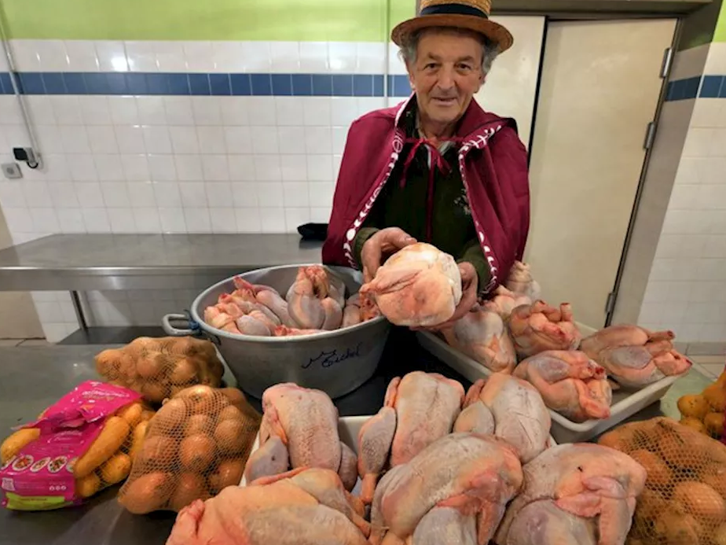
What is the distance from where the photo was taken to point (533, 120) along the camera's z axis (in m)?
2.58

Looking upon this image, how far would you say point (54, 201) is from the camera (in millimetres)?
2608

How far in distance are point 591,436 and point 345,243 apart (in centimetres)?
68

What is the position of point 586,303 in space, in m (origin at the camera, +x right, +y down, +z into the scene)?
(1.79, 0.25, 2.94)

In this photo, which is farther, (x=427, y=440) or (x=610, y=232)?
(x=610, y=232)

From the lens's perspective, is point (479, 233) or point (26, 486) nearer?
point (26, 486)

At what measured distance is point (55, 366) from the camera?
1.11 m

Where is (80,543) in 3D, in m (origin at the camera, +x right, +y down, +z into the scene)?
(-0.45, 0.43, 0.63)

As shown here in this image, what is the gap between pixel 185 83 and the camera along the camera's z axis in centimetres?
236

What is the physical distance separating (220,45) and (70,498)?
239cm

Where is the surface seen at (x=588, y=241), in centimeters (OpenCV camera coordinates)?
(169, -23, 276)

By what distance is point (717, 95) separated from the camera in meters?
2.16

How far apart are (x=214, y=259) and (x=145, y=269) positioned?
1.13 feet

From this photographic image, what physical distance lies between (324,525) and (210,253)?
6.89ft

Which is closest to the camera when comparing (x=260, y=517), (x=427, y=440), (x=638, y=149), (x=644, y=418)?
(x=260, y=517)

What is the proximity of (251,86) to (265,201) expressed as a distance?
0.70m

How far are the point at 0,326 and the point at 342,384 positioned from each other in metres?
3.76

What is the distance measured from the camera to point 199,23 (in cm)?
225

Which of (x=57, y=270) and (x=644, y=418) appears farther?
(x=57, y=270)

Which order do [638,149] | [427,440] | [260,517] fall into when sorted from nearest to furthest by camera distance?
[260,517], [427,440], [638,149]

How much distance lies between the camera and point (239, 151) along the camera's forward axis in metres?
2.49

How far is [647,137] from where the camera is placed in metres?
2.46

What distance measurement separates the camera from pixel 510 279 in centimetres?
101
